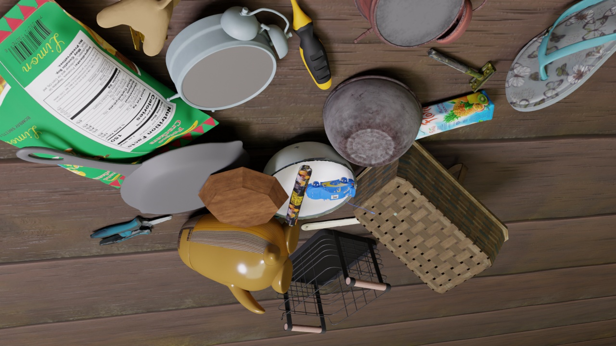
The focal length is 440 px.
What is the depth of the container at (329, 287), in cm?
97.0
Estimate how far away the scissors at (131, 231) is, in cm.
78.6
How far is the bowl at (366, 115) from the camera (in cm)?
62.6
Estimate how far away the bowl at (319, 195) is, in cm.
70.8
